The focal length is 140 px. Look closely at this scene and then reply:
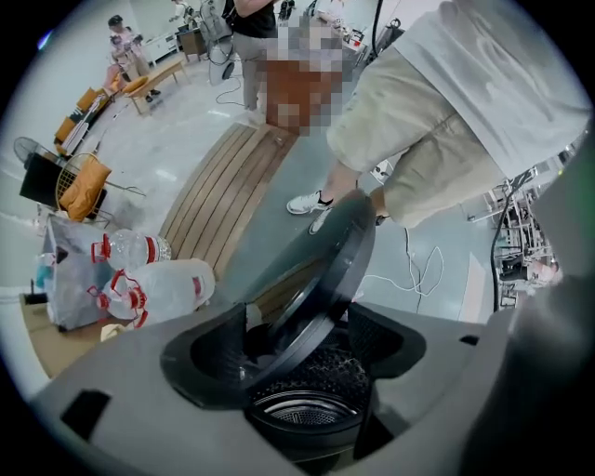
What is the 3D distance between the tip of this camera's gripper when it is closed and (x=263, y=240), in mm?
704

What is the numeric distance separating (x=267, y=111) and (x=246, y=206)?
89.7 centimetres

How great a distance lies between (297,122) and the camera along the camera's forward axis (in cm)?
113.4

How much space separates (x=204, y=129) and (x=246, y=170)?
0.945 metres

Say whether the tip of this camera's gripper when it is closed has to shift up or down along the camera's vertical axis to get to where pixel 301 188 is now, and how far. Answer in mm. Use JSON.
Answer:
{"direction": "up", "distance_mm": 357}

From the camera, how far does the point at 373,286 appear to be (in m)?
0.878

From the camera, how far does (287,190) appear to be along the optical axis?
84.6cm

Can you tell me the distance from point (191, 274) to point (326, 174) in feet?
3.242

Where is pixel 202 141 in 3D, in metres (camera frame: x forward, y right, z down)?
(1.106, -0.981, -0.966)

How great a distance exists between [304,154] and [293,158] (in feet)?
0.290

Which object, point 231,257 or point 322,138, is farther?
point 322,138

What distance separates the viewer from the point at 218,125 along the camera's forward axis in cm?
116.0

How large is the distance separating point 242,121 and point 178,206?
1.100 m

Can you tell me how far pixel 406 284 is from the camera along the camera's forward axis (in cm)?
90.7

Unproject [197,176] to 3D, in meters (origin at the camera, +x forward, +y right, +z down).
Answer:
(0.958, -0.829, -0.495)

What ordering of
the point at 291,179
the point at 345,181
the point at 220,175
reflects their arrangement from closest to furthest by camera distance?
the point at 345,181
the point at 291,179
the point at 220,175

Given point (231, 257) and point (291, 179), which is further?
point (291, 179)

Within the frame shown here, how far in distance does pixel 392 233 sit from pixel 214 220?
1.290 meters

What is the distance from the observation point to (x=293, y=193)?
846 mm

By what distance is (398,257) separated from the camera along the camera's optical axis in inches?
36.57

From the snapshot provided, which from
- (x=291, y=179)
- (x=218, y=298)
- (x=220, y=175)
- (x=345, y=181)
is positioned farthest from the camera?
(x=220, y=175)

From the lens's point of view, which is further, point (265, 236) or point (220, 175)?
point (220, 175)

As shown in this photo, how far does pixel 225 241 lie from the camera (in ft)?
2.773

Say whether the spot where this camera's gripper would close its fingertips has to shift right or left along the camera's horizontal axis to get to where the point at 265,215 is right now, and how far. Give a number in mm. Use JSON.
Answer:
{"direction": "left", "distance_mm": 202}

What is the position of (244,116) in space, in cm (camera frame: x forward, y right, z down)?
(121.3, -59.9, -132.1)

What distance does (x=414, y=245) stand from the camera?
37.92 inches

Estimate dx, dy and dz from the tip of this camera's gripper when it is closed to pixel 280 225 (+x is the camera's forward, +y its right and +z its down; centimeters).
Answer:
(69.8, -11.3, -11.6)
